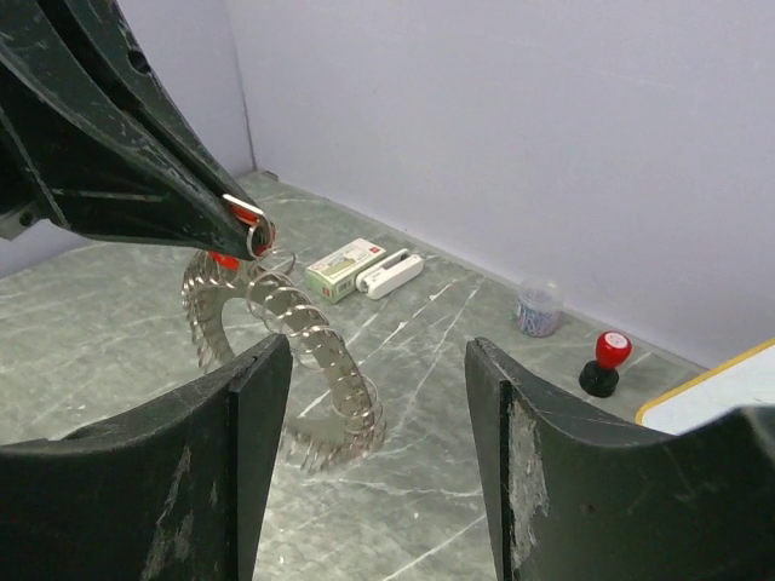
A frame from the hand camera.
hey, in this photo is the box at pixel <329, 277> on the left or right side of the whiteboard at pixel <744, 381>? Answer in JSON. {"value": "left"}
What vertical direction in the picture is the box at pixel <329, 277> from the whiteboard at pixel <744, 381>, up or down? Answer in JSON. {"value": "up"}
